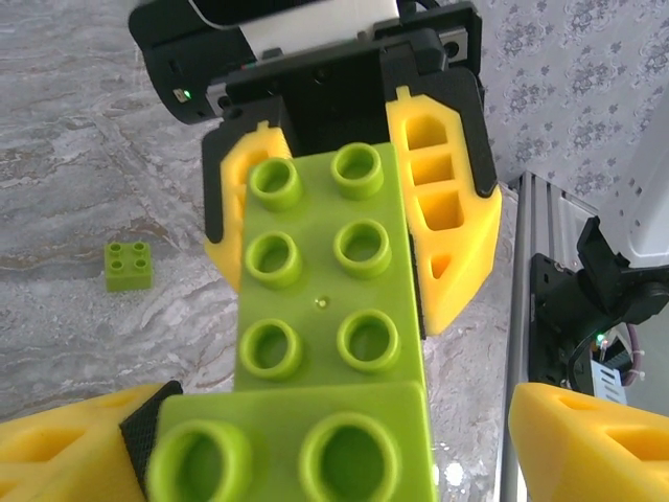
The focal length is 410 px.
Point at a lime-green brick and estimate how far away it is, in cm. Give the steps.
Location: (328, 319)
Edges: (242, 268), (411, 264)
Size in the image = √((411 - 242)² + (268 - 264)²) = 169 px
Physical size ≈ 2.9 cm
Distance from the camera = focal length · physical size / size in the image = 410 · 2.9 / 169 = 7.0 cm
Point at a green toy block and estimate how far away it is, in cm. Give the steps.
Location: (338, 441)
Edges: (157, 441), (430, 441)
Size in the image = 430 - 157 = 273 px
Physical size ≈ 3.2 cm
Distance from the camera = focal length · physical size / size in the image = 410 · 3.2 / 273 = 4.8 cm
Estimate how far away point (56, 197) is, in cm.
34.2
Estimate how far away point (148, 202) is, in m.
0.374
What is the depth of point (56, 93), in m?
0.417
